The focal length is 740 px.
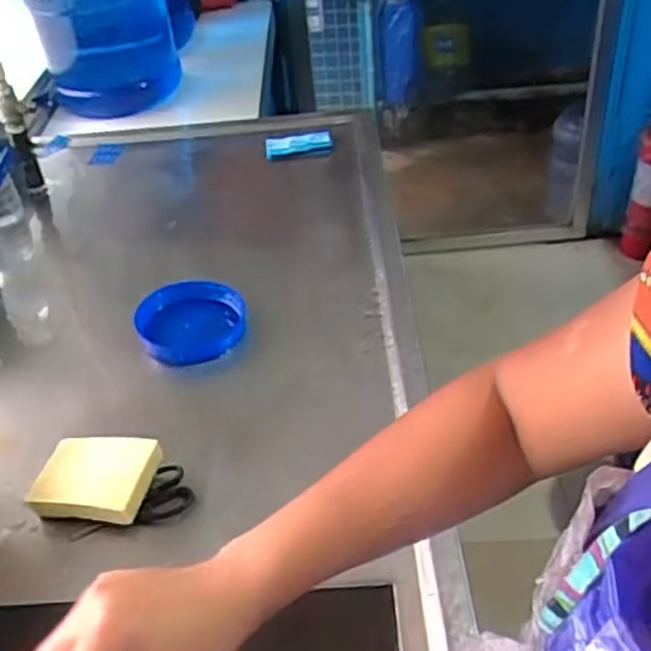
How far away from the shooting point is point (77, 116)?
136.8cm

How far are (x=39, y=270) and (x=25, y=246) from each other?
4.0cm

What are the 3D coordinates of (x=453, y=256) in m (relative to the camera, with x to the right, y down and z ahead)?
(0.430, -0.232, 2.481)

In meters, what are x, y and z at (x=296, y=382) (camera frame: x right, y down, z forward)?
(-0.031, 0.060, 0.780)

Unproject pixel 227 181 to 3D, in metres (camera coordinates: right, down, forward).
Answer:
(-0.154, -0.225, 1.157)

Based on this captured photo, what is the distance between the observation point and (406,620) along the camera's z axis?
597 mm

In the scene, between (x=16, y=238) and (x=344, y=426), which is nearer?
(x=344, y=426)

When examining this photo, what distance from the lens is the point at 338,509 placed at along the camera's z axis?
42.9 cm

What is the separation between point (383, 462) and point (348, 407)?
0.311 m

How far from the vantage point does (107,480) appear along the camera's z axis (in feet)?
2.115

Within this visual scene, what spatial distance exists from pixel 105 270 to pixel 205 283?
312mm

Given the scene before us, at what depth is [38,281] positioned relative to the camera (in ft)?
3.591

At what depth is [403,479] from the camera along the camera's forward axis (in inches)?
17.30

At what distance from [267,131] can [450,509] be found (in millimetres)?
887

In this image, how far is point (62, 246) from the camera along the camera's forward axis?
1.138m

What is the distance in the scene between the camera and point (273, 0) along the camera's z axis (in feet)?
6.230

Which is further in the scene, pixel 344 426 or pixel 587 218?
pixel 587 218

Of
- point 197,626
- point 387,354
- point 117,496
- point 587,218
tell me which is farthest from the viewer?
point 587,218

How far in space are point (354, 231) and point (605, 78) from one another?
1548 millimetres

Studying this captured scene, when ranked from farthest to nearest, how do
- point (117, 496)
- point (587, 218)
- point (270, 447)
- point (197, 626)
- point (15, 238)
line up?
point (587, 218) > point (15, 238) > point (270, 447) > point (117, 496) > point (197, 626)

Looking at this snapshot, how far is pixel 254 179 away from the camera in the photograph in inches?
45.37

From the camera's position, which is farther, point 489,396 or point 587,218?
point 587,218

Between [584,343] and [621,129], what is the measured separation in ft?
7.051
